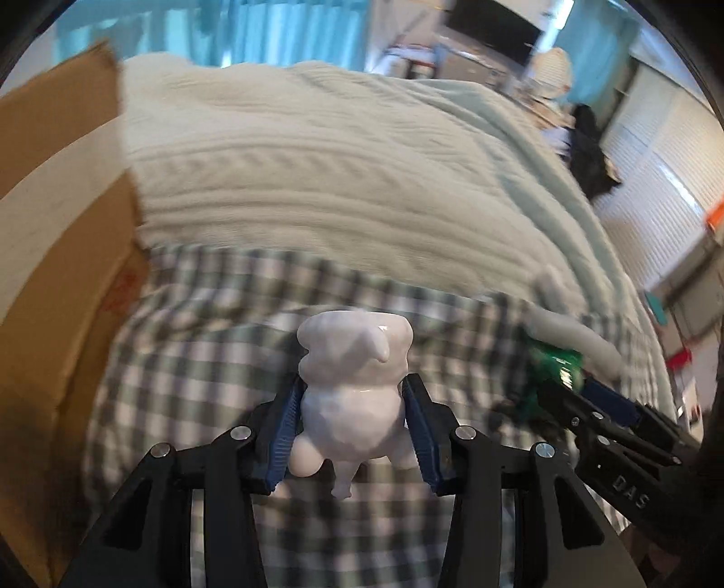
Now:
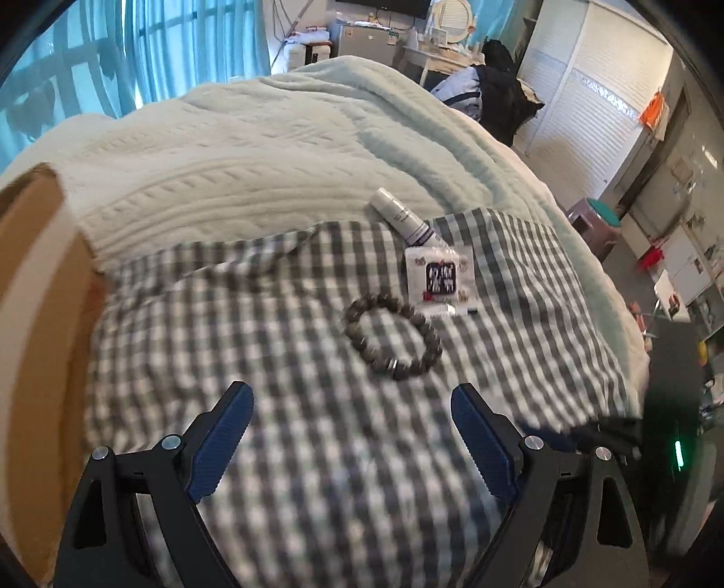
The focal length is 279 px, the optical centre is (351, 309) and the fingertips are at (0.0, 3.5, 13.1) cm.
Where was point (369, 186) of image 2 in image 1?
[533, 253]
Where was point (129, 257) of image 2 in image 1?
[196, 240]
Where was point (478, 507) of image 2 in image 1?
out of view
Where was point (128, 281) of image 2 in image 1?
[188, 278]
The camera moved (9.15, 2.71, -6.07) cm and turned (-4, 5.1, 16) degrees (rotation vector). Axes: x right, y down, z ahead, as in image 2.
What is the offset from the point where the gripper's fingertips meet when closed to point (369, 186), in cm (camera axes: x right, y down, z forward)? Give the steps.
Same point in image 1: (533, 253)
Lens distortion: too large to triangulate
Depth by eye ≈ 25.1 cm
Right of the camera ≈ 1.7 cm
Down from the camera ≈ -11.9 cm
Offset = (right, down, depth) − fingertips = (1.7, -11.9, 25.1) − (0.0, 3.5, 13.1) = (1.7, -15.4, 12.0) cm
Between the fingers? no
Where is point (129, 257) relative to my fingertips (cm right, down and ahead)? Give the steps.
Same point in image 1: (196, 240)
Lens distortion: too large to triangulate
Depth by eye ≈ 19.6 cm
Right of the camera ≈ -20.8 cm
Down from the camera ≈ -4.9 cm
Offset = (right, down, depth) − fingertips = (-20.8, -4.9, 19.6) − (0.0, 3.5, 13.1) = (-20.8, -8.4, 6.5) cm
Between the fingers? no
